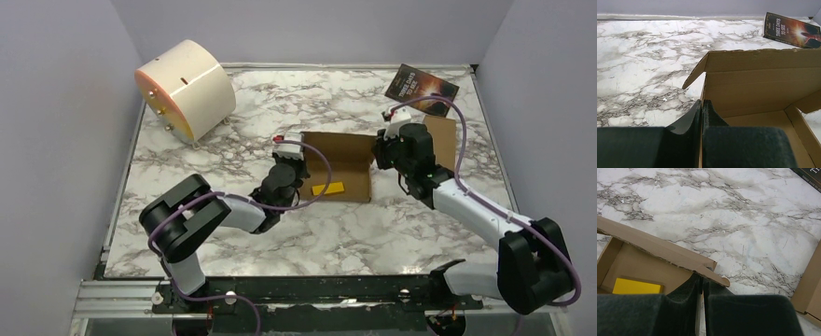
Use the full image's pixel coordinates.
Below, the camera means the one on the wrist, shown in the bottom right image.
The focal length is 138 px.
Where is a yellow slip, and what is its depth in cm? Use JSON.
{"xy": [637, 286], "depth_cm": 25.1}
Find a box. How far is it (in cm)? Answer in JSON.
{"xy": [639, 262], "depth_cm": 27.2}
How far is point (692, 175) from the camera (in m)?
0.312
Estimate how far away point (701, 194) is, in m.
0.301
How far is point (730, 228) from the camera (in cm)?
28.1
